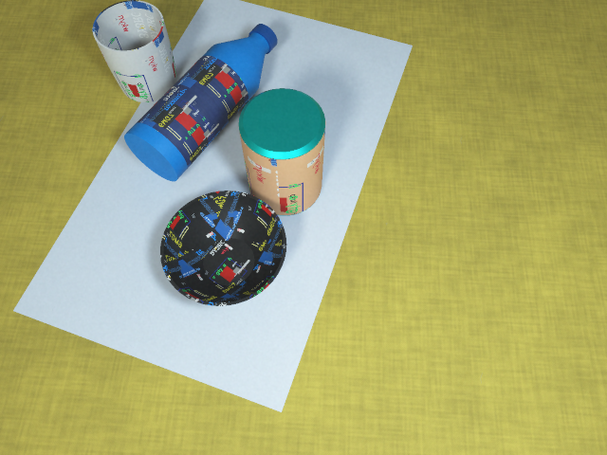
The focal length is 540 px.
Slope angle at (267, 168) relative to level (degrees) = 90 degrees
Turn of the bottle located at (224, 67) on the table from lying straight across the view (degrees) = 56 degrees
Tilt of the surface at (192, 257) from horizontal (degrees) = 47 degrees
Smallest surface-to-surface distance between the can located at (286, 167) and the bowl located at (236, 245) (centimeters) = 0.8 centimetres
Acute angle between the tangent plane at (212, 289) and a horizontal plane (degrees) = 48 degrees
